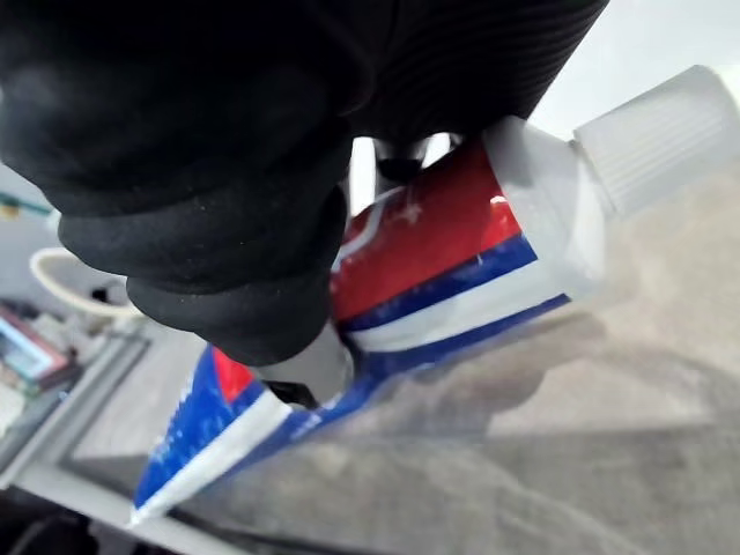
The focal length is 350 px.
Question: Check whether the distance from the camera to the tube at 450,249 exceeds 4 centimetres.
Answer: yes

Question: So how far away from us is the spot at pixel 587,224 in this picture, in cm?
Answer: approx. 7.8 centimetres

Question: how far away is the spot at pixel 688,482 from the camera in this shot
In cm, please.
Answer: approx. 9.8 centimetres

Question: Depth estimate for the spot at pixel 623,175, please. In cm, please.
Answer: approx. 7.6 centimetres

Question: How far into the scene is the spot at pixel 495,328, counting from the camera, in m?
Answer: approx. 0.097 metres

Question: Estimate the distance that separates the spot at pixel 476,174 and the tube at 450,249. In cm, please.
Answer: approx. 2.0 centimetres

